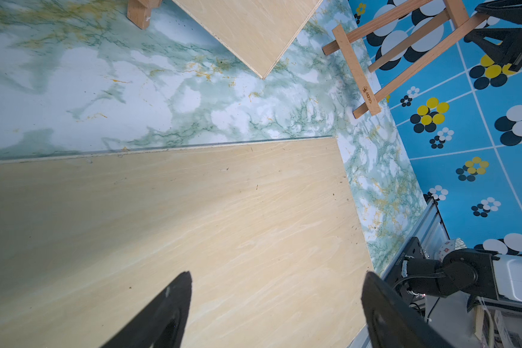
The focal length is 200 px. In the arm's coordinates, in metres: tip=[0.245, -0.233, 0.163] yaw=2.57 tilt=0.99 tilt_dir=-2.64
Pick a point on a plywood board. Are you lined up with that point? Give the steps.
Plywood board: at (90, 230)
Where the gripper would land, going straight down: (189, 265)
Error right in the picture ~ -0.084 m
Error up in the picture ~ 0.028 m
Picture right, in the arm's axes = (cos(yaw), sin(yaw)) = (cos(2.57), sin(2.57)) = (-0.841, 0.541)
Picture up, in the arm's axes = (-sin(yaw), cos(yaw)) = (-0.541, -0.841)
Move = error right * picture right + error up * picture up = -0.084 * (-0.841, 0.541) + 0.028 * (-0.541, -0.841) = (0.055, -0.069) m
New position = tip + move = (0.245, -0.233) + (0.055, -0.069) = (0.300, -0.302) m
Length of the move = sqrt(0.055**2 + (-0.069)**2) = 0.088 m
Lined up (within 0.02 m)? 0.088 >= 0.02, so no
